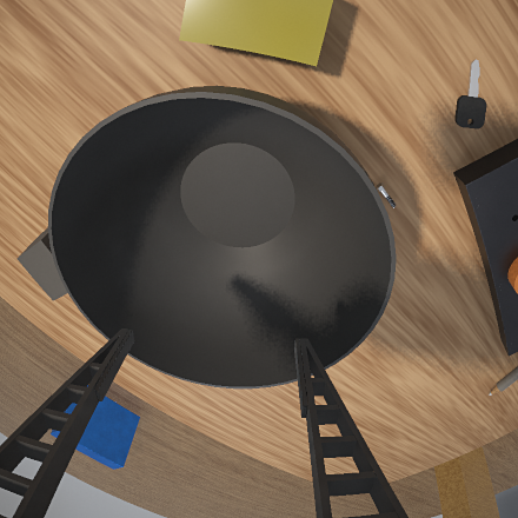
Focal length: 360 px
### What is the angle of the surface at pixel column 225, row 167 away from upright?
90°

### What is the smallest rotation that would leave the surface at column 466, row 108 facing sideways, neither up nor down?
90°

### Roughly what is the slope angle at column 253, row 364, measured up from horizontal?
85°

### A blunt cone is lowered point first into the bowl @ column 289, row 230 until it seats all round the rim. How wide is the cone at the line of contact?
0.148 m

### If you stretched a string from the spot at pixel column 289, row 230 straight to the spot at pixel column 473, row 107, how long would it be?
0.132 m

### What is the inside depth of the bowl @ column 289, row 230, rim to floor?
0.079 m

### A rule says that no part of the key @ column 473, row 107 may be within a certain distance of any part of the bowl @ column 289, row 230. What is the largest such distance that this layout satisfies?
0.076 m

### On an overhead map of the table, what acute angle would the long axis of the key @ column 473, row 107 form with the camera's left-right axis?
87°

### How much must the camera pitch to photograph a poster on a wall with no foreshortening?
54°

